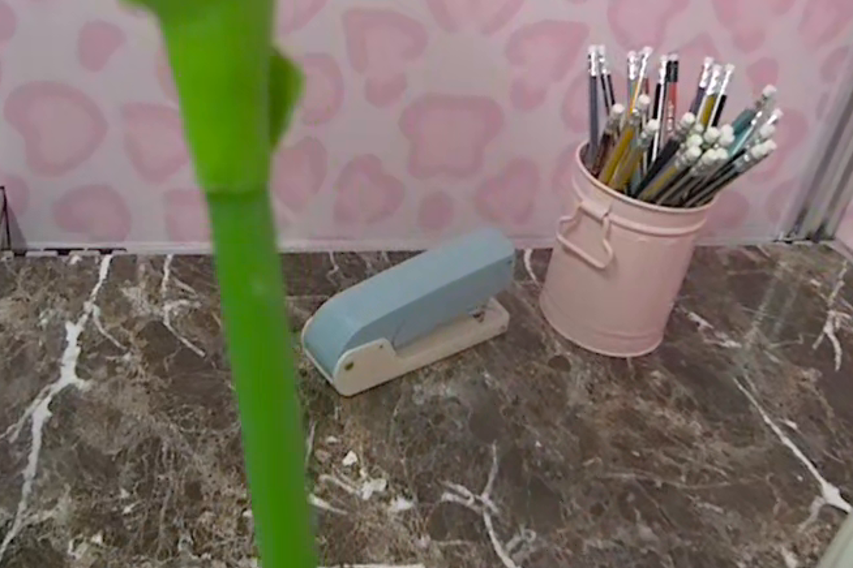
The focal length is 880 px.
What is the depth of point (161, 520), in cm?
44.4
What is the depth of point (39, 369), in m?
0.517
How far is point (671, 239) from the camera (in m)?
0.559
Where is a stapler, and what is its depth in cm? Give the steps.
Location: (408, 306)
Endpoints: (394, 266), (435, 361)
Size in pixels = √((435 - 394)² + (361 - 266)²) = 103 px
Physical size ≈ 6.8 cm
Distance from the camera = focal length · physical size / size in pixels = 880 · 6.8 / 103 = 58.1 cm
